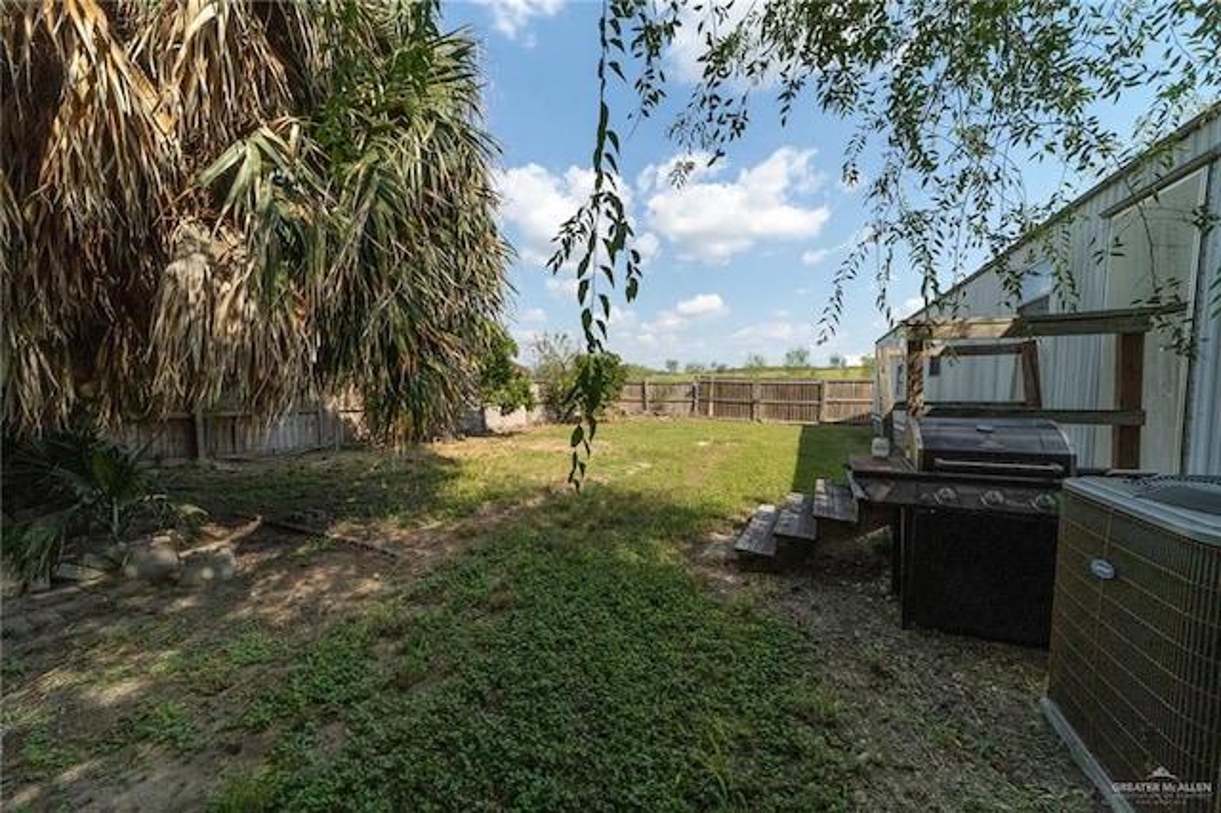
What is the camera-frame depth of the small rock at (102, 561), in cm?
395.1
